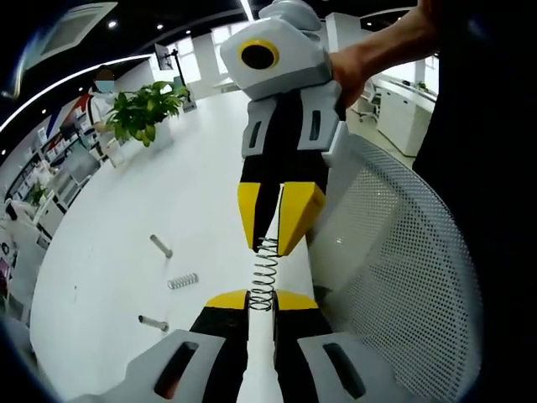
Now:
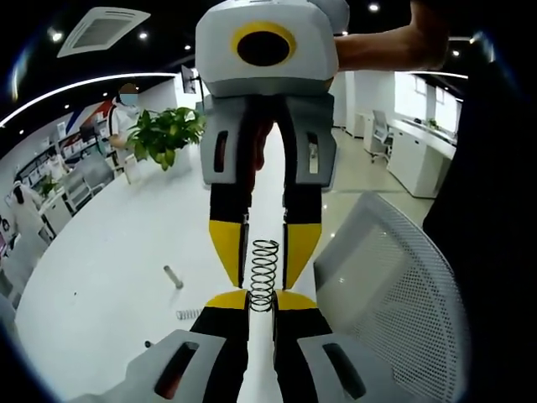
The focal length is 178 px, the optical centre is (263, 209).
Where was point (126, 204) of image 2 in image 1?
[112, 187]
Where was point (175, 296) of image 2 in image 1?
[166, 266]
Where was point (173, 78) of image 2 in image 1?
[148, 59]
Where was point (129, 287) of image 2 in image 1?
[122, 268]
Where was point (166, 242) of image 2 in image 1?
[153, 215]
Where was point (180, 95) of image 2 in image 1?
[157, 73]
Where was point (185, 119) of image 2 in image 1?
[161, 92]
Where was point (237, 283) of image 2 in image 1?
moved
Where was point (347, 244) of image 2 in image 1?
[337, 193]
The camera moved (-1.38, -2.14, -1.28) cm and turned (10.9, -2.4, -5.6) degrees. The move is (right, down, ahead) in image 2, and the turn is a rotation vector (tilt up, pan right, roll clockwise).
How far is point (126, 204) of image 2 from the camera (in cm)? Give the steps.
Same point in image 1: (112, 187)
Lens distortion: too large to triangulate
Depth ≈ 57.9 cm
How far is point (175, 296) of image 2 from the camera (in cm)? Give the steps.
Same point in image 1: (166, 266)
Lens distortion: too large to triangulate
Depth ≈ 26.7 cm
